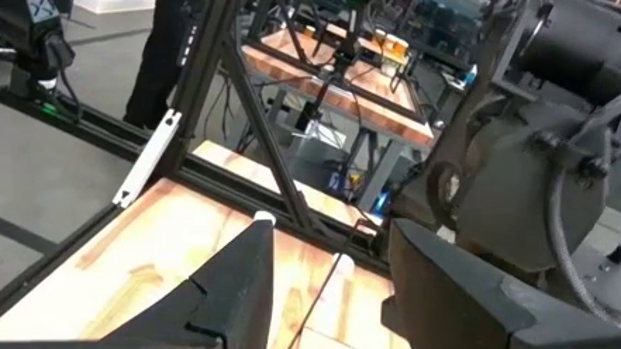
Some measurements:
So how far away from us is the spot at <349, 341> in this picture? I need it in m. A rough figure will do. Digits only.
0.5
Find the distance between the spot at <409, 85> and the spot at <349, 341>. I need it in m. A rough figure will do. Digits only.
2.0
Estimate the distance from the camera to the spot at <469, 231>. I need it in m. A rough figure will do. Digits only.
0.2
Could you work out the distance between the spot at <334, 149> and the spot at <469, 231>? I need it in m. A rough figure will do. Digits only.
2.6
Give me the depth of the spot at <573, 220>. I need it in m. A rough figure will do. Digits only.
0.2
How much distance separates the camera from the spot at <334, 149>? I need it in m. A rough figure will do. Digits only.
2.8
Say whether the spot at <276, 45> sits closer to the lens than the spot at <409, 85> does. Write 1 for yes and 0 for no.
1
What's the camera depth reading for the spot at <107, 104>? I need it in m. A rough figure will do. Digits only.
2.6
